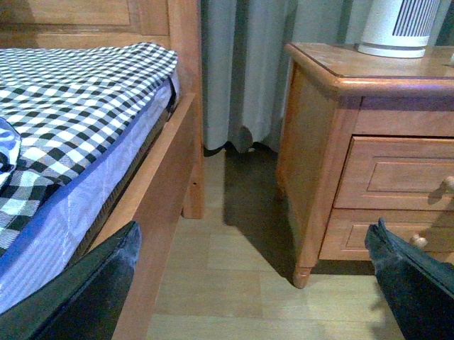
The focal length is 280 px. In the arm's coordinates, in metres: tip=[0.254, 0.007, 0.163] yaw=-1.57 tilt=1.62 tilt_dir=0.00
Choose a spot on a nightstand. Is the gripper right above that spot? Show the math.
Nightstand: at (319, 134)
Going straight down, the gripper lands at: (247, 279)
Gap right in the picture ≈ 0.156 m
Gap up in the picture ≈ 0.383 m
Picture right, in the arm's axes = (cos(yaw), sin(yaw)) = (cos(-1.57), sin(-1.57)) = (0.001, -1.000)
Picture up, in the arm's axes = (-sin(yaw), cos(yaw)) = (1.000, 0.001)
Move = gap right * picture right + gap up * picture up = 0.156 * (0.001, -1.000) + 0.383 * (1.000, 0.001) = (0.383, -0.156) m
Goal = tip + move = (0.254, 0.007) + (0.383, -0.156) = (0.637, -0.149) m
Length of the move = sqrt(0.383^2 + (-0.156)^2) = 0.414 m
Lined up (within 0.02 m)? 0.414 >= 0.02, so no
